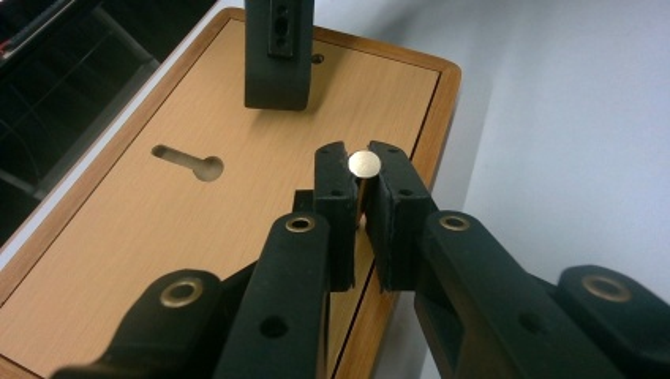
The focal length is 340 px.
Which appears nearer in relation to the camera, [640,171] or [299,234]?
[299,234]

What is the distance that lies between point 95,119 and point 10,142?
311 mm

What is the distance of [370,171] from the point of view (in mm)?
93

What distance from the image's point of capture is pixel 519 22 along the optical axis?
0.171 m

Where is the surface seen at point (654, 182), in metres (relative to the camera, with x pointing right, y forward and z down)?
(0.097, 0.103, -0.002)

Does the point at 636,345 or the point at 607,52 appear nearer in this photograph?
the point at 636,345

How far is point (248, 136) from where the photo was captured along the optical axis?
0.133m

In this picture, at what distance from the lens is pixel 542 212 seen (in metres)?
0.114

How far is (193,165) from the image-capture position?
0.410 ft

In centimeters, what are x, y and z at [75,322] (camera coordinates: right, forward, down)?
(-7.4, 9.7, 3.8)

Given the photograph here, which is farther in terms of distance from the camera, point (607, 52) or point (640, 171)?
point (607, 52)

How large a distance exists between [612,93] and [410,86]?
0.243 feet

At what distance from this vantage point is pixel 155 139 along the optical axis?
0.131 m

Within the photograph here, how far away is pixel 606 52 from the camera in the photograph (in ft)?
0.450

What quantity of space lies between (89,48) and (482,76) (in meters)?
1.850

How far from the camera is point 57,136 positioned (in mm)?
1437

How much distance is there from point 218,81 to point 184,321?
0.120 metres
